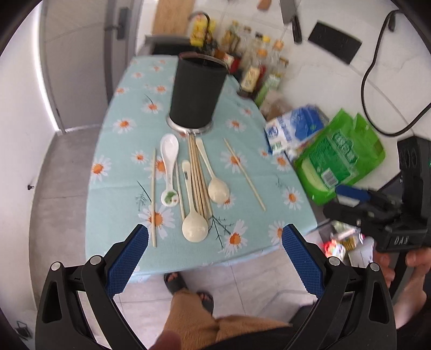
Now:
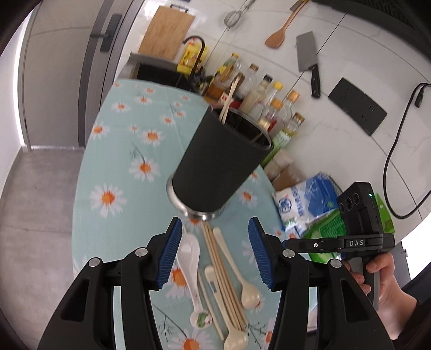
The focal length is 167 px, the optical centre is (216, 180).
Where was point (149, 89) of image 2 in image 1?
[161, 60]
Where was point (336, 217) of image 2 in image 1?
[323, 141]
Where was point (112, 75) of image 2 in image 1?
[131, 55]
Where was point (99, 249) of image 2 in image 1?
[113, 150]
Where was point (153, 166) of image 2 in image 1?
[158, 106]
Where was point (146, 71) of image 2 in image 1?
[161, 48]
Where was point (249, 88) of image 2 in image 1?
[245, 47]
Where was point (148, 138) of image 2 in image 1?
[157, 90]
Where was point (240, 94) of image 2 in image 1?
[238, 53]
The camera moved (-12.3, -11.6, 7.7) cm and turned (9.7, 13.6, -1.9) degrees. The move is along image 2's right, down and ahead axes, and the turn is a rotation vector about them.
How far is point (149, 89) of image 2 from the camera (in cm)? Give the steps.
Match in image 1: (161, 60)
Lens distortion: too large to triangulate
Depth by eye ≈ 53.7 cm
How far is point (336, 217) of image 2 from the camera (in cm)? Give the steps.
Match in image 1: (323, 141)
Lens distortion: too large to triangulate
Depth by eye ≈ 32.1 cm
